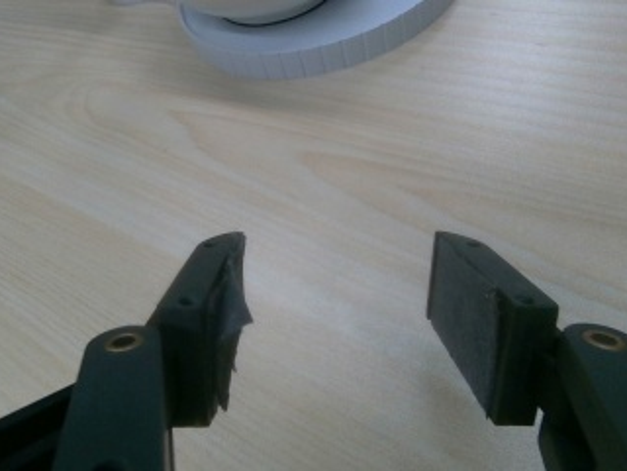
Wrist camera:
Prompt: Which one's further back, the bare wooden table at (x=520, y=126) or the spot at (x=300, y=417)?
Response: bare wooden table at (x=520, y=126)

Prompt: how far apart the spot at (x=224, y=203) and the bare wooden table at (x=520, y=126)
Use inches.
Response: 5

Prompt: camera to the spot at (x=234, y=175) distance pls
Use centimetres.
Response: 19

